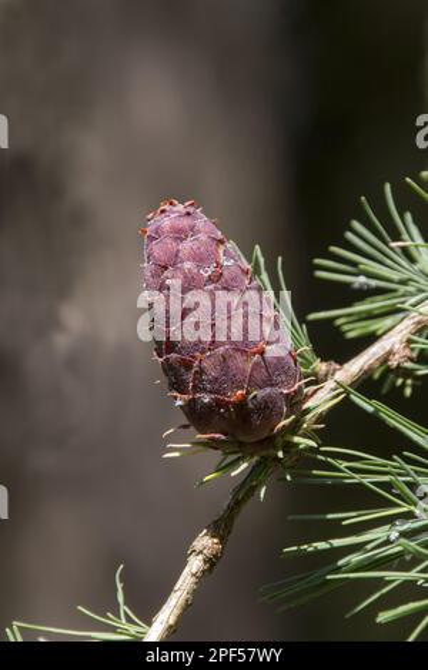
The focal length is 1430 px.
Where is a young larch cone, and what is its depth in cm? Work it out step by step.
Location: (224, 354)
Edge pixels: (164, 203), (261, 439)
Size in pixels = √((261 − 164)² + (439 − 203)²) = 255 px
Real size ≈ 3.1 cm
Depth = focal length × real size ÷ size in pixels = 1430 × 3.1 ÷ 255 = 17.4 cm
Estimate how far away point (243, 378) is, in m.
0.173
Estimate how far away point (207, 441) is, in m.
0.178
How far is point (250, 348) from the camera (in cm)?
17.2
